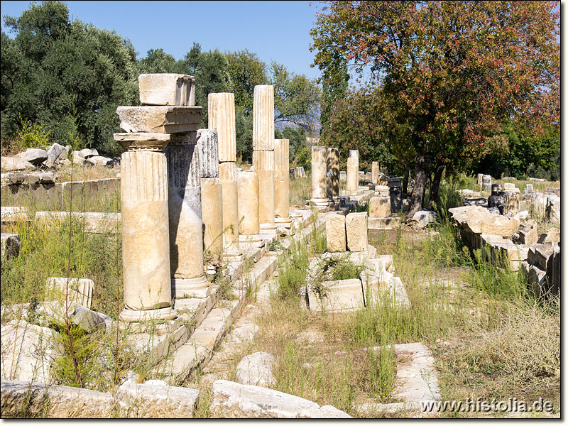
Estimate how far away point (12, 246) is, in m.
6.60
